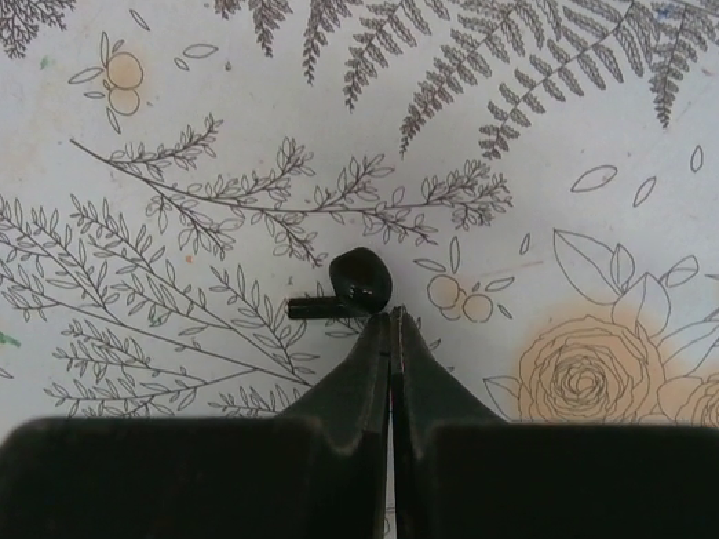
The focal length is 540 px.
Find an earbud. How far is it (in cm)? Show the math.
Pixel: (358, 272)
Endpoints: (338, 257), (340, 318)
Span in the image = √((340 - 338)² + (318 - 257)²) = 61 px
True span ≈ 1.7 cm
Distance = focal length × true span / span in the image = 540 × 1.7 / 61 = 15.0 cm
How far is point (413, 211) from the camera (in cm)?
14.7
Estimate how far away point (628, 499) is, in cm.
3.1
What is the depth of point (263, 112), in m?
0.145
